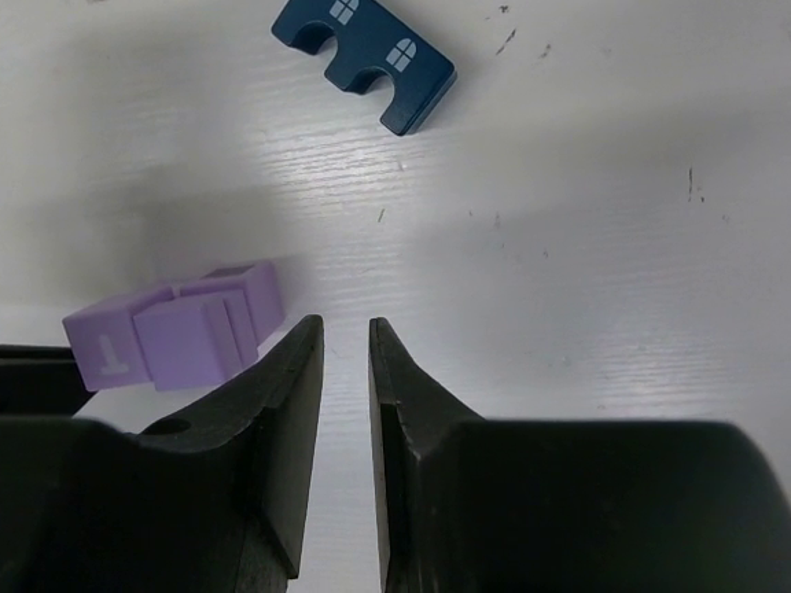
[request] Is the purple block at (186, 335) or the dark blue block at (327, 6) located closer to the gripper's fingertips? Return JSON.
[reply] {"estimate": "purple block"}
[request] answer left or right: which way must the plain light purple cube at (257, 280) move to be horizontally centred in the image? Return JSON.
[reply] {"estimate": "right"}
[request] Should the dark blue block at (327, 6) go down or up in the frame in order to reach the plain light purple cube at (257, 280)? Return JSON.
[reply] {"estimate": "down"}
